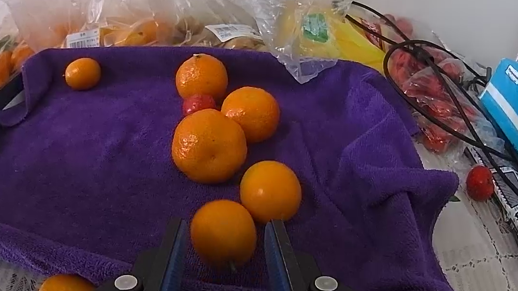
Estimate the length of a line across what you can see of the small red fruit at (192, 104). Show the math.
Real size ≈ 2.3 cm
Edge pixels: (182, 107), (213, 99)
Size in pixels = √((213 − 182)² + (107 − 99)²) = 32 px
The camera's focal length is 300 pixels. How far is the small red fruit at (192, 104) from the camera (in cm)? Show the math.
Distance = focal length × real size / size in pixels = 300 × 2.3 / 32 = 21.6 cm
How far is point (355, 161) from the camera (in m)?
0.17
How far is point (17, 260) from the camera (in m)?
0.12
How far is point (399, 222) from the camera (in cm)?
12.8
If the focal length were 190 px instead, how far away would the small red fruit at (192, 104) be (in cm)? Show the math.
Distance = focal length × real size / size in pixels = 190 × 2.3 / 32 = 13.7 cm
